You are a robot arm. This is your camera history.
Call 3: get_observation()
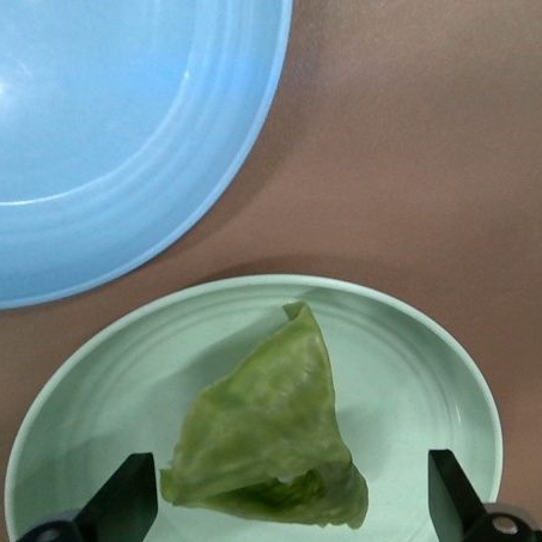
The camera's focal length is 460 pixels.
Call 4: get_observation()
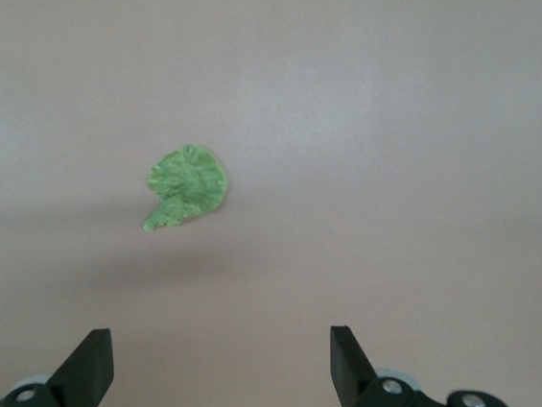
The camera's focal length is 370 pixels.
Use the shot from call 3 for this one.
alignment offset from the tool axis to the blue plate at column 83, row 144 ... left: 6.9 centimetres, then up: 10.8 centimetres
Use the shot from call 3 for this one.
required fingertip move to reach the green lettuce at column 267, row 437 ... left: 0.7 centimetres, then up: 1.6 centimetres, then back: 1.8 centimetres
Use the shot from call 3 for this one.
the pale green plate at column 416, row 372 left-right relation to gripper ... right
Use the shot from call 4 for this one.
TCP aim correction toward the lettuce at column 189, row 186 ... left: 6.9 centimetres, then up: 3.1 centimetres
